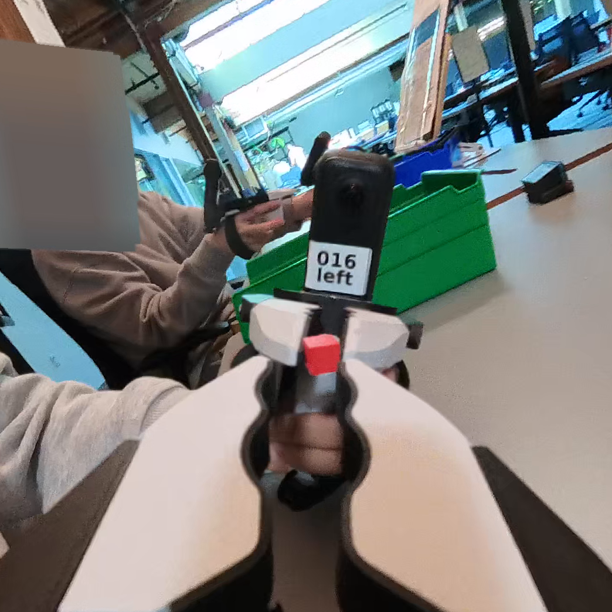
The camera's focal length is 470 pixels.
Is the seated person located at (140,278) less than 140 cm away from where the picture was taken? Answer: yes
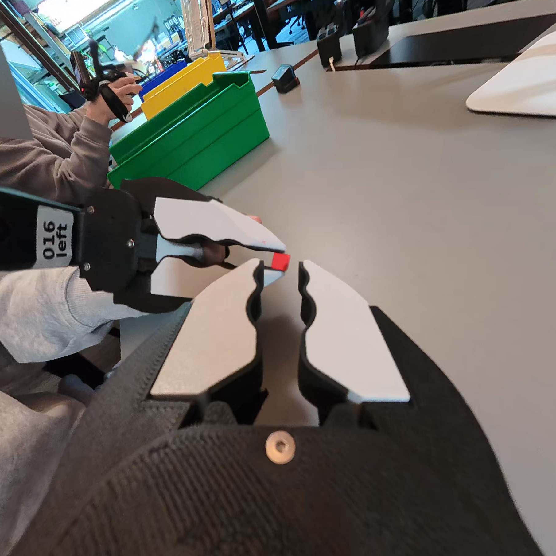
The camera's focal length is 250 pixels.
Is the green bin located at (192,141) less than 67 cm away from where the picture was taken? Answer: yes
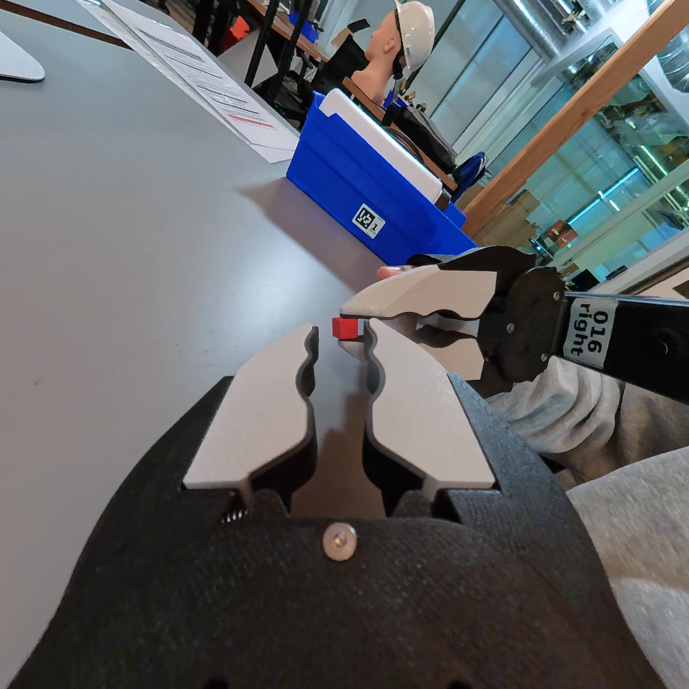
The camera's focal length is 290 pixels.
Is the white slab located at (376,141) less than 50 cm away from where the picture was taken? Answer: yes
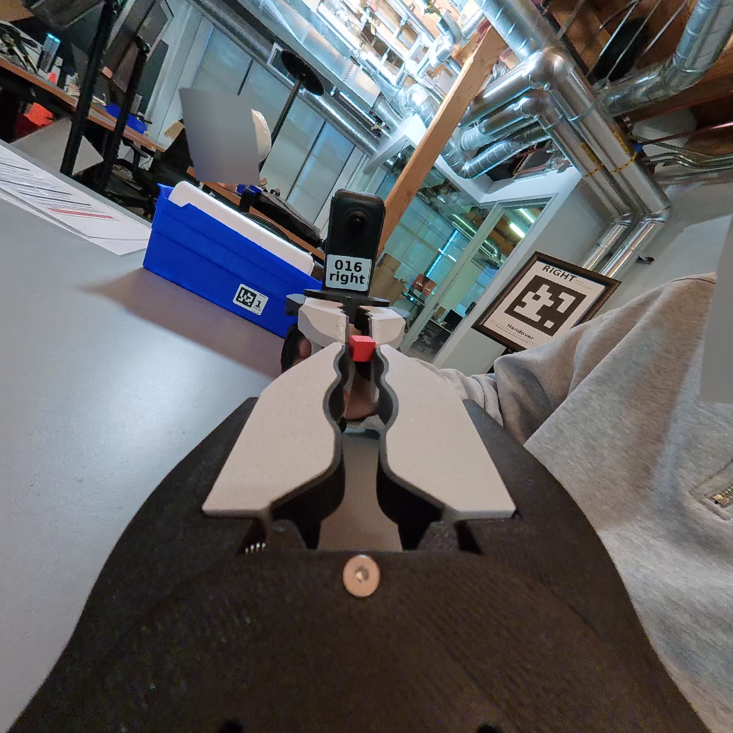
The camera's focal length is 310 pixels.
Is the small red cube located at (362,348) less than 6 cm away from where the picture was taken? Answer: no
